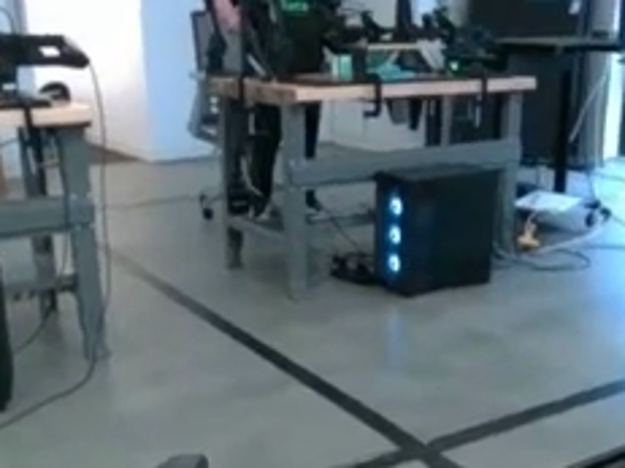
Q: What's the distance between point column 220, row 450 and point column 20, row 439? In m, please. A rough figure will do. Just the number.
A: 0.6
Q: What's the distance to point column 472, row 269 from the camera position? In m, please. A rough figure will do. Just the number.
A: 3.5
Q: Of point column 255, row 463 and point column 466, row 155, which has the smaller depth?
A: point column 255, row 463
Q: Point column 20, row 439 — depth? In m, please. A rough figure will do. Just the number.
A: 2.3
Q: Of point column 220, row 450 and point column 144, row 336, which sits deeper in the scene?
A: point column 144, row 336
Q: Give the depth of point column 323, row 450 relative to the camera. In m, please. A rough figure will do. Just the number.
A: 2.2
